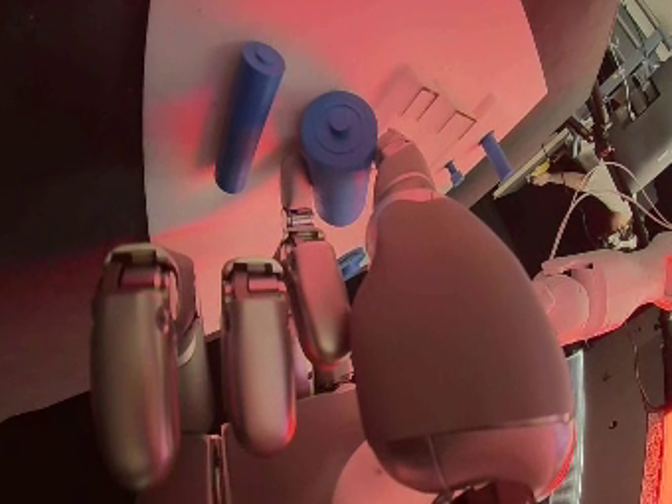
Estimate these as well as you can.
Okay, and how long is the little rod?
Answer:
0.049m
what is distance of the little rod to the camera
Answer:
0.077m
